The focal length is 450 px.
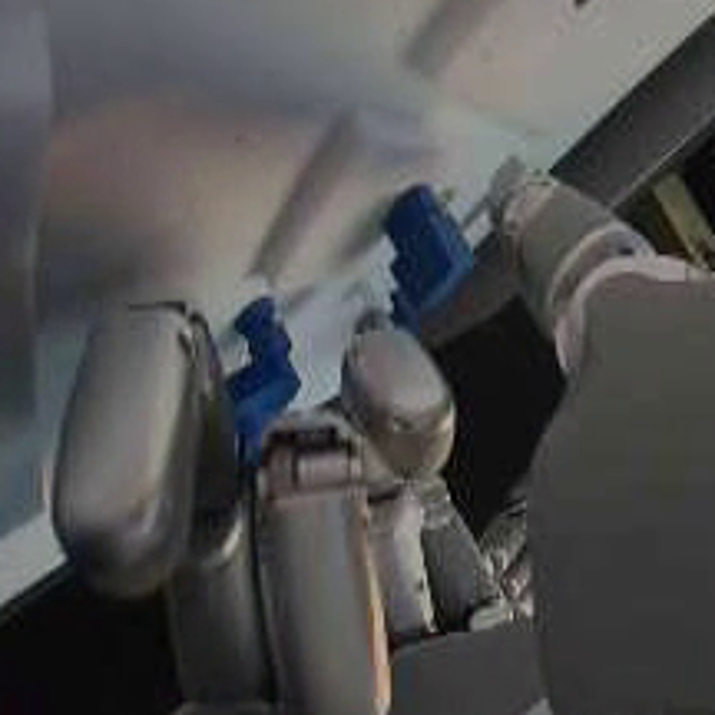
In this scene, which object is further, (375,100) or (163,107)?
(375,100)

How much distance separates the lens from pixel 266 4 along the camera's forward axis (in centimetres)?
6.6

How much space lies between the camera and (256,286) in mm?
142

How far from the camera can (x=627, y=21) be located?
0.111 meters

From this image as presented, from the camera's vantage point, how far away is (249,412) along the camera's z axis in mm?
181

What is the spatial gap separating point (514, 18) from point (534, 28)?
0.011 metres

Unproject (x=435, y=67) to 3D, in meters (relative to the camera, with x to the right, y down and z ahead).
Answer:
(0.015, -0.053, 0.095)

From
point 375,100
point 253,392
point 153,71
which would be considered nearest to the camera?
point 153,71

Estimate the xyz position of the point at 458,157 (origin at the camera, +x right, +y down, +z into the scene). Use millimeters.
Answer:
(31, -52, 138)

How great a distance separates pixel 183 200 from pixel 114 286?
0.076 feet

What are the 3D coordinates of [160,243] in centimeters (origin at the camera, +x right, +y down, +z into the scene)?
(-4.4, -2.0, 9.8)

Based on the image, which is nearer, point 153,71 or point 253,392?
point 153,71

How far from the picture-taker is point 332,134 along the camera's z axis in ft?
0.336

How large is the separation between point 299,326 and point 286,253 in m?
0.069

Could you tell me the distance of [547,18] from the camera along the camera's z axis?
0.304 feet

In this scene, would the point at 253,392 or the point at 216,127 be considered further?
the point at 253,392

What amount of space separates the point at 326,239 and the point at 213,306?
3.7cm

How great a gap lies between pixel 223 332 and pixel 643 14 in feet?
0.536

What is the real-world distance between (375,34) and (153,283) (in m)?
0.067

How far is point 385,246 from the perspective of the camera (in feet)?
0.528

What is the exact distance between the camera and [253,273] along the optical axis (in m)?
0.133

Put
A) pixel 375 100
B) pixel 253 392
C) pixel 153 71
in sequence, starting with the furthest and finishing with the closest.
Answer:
pixel 253 392
pixel 375 100
pixel 153 71

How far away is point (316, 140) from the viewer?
0.333 feet
